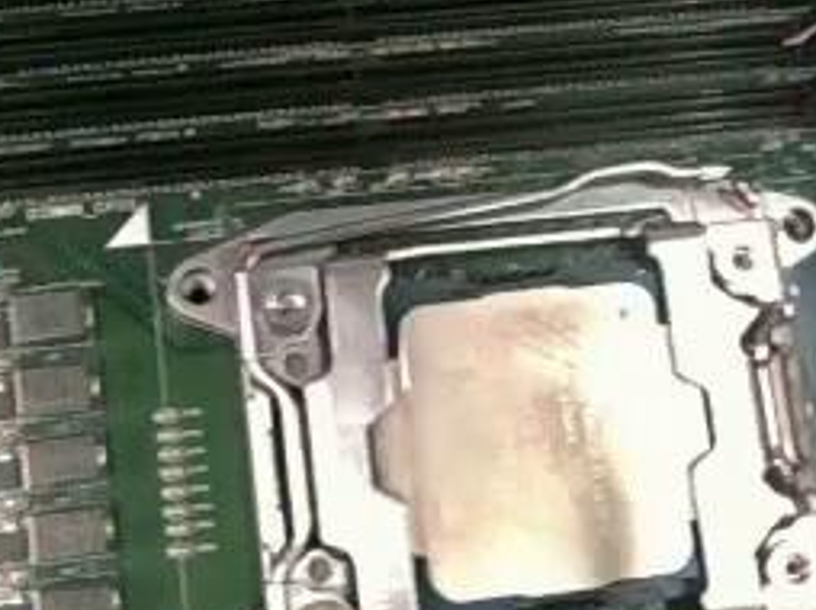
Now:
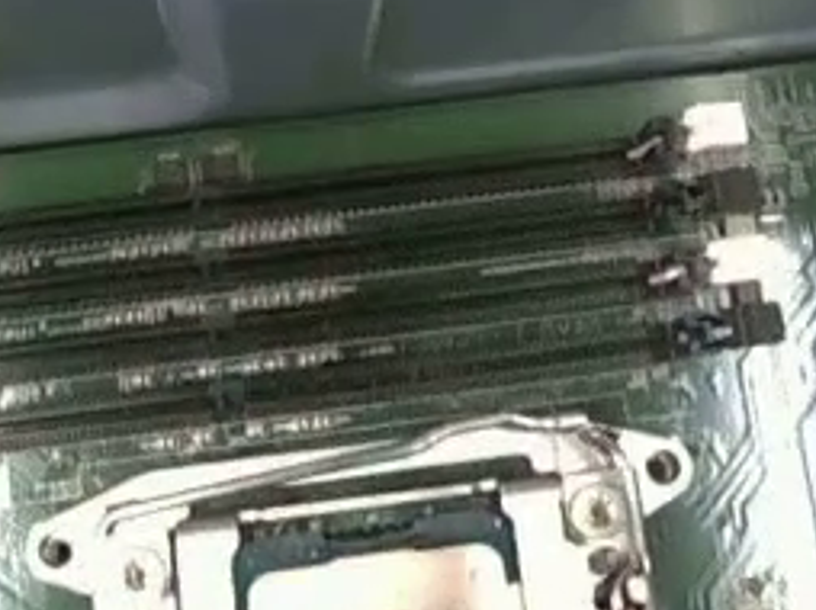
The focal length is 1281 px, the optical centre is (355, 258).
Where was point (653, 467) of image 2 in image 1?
[788, 224]
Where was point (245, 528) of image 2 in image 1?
[393, 266]
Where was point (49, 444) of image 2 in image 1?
[189, 184]
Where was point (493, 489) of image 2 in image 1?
[638, 236]
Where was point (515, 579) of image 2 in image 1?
[664, 320]
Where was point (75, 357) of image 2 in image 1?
[216, 98]
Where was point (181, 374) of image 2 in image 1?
[323, 118]
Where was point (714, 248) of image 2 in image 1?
out of view
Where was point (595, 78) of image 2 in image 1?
out of view
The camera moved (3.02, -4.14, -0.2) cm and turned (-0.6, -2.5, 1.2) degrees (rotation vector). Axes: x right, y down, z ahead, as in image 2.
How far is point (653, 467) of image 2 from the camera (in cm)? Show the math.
Same point in image 1: (788, 224)
Lens distortion: small
Corrected for the turn = (788, 224) rotated by (0.6, 2.5, -1.2) degrees = (850, 200)
Shift in y = 200 - 467 = -267 px
Pixels from centre = 200 - 258 = -58 px
Depth = (focal length × move down - pixels from centre × move ahead) / shift = (1281 × (-4.14) - (-58) × (-0.2)) / (-267) = (-5303.34 - 11.6) / (-267) = -5314.94 / (-267) = 19.9 cm
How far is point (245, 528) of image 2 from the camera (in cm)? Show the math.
Same point in image 1: (393, 266)
Lens distortion: small
Corrected for the turn = (393, 266) rotated by (0.6, 2.5, -1.2) degrees = (449, 251)
Shift in y = 251 - 528 = -277 px
Pixels from centre = 251 - 258 = -7 px
Depth = (focal length × move down - pixels from centre × move ahead) / shift = (1281 × (-4.14) - (-7) × (-0.2)) / (-277) = (-5303.34 - 1.4) / (-277) = -5304.74 / (-277) = 19.2 cm
